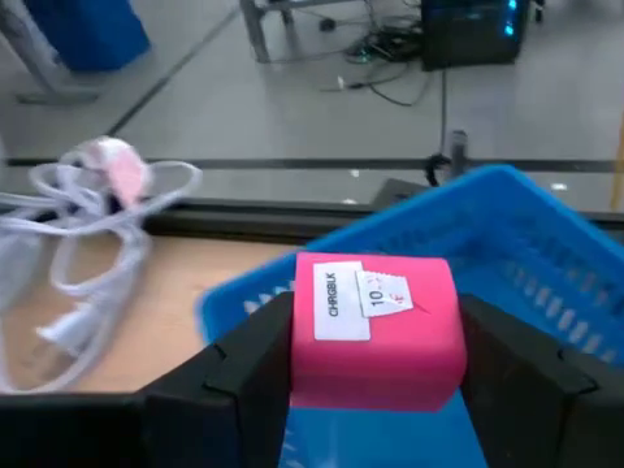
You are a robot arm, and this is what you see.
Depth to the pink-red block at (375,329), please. The depth is 9.0 centimeters.
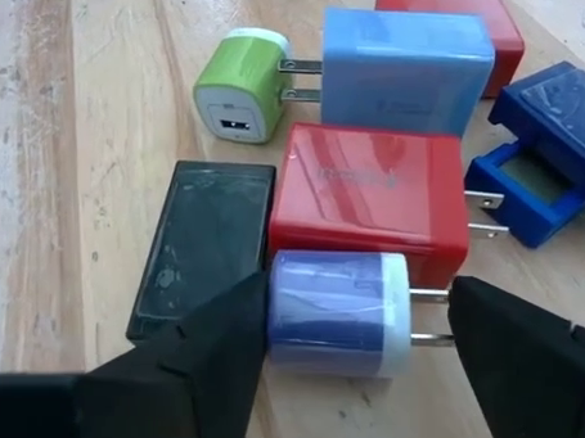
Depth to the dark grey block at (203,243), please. The depth is 12.4 centimeters.
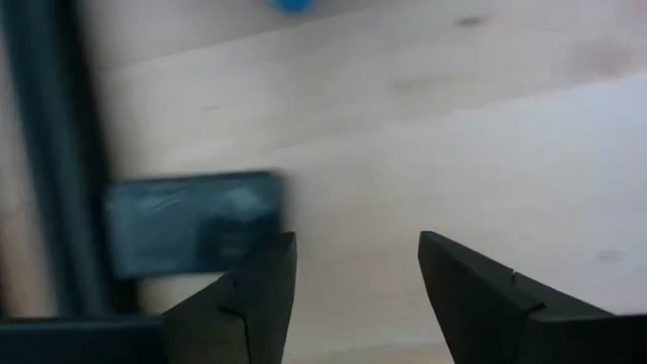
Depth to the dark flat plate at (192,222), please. The depth is 11.7 centimeters.
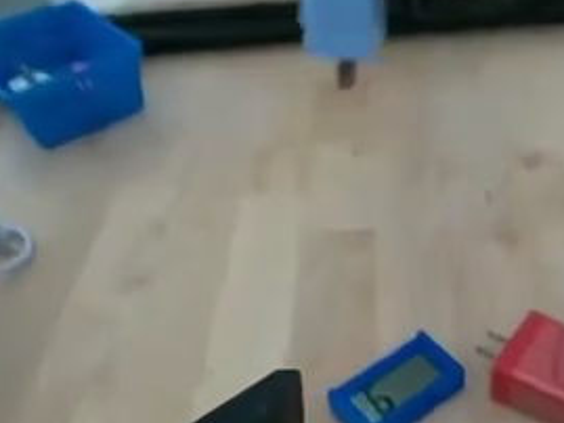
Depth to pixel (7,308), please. The depth is 44.2 centimeters.
